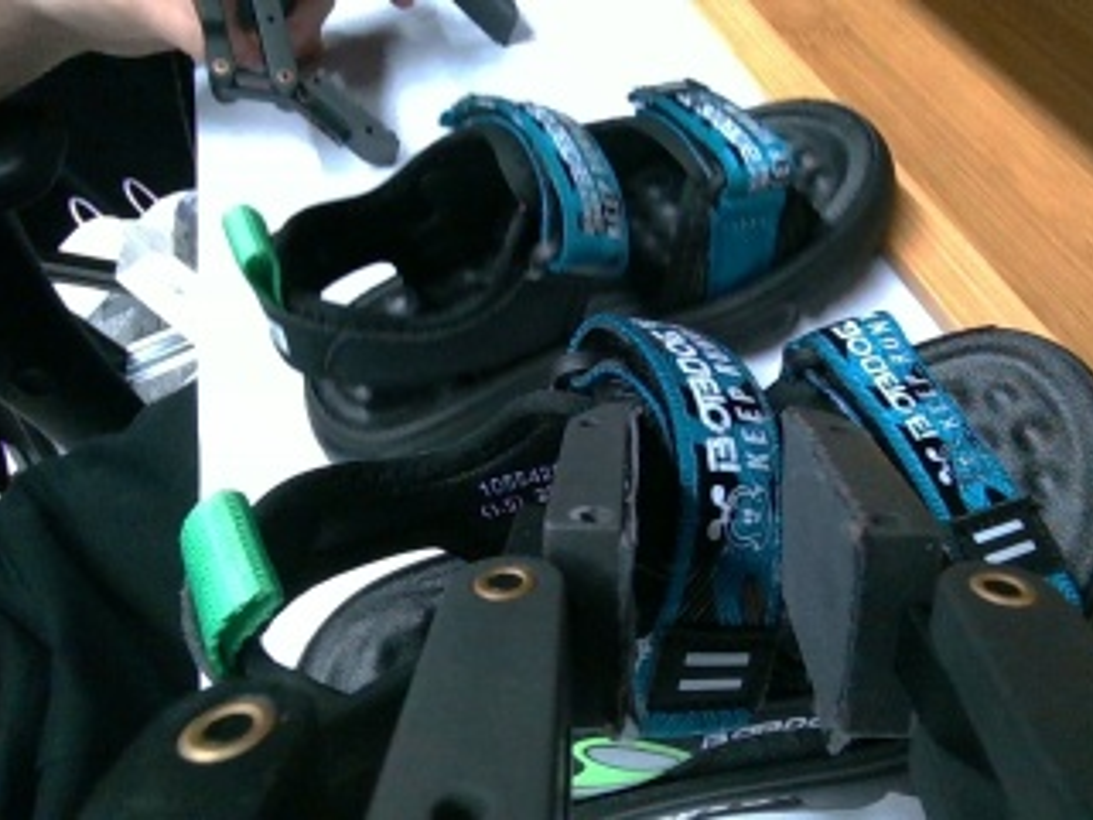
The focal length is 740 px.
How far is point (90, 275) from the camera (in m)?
1.121
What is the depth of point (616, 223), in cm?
17.5
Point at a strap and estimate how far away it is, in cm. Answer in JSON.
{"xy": [855, 360], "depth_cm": 15.0}
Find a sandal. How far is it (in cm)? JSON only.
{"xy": [691, 213], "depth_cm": 19.7}
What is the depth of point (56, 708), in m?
0.292
